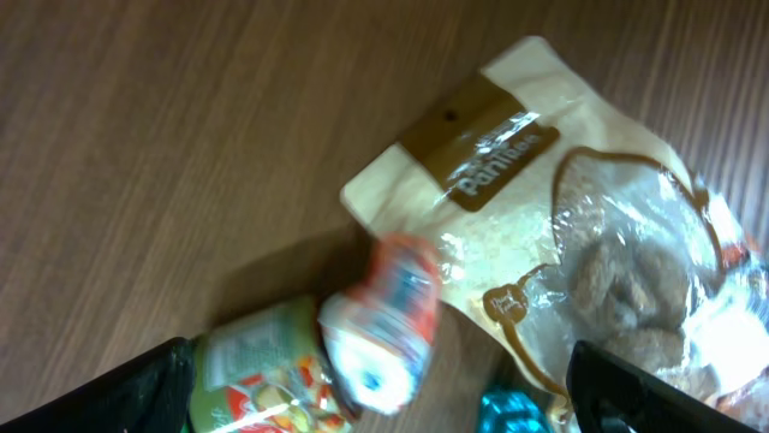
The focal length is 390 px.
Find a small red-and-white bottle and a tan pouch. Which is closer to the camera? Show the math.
Small red-and-white bottle: at (385, 314), depth ≈ 16.3 cm
Tan pouch: at (577, 242), depth ≈ 20.0 cm
Comparison: 16.3 < 20.0
Answer: small red-and-white bottle
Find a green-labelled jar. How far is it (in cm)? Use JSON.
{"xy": [258, 373], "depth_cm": 16.0}
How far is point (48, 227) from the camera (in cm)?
23.7
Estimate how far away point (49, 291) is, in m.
0.23
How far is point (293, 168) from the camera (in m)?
0.24
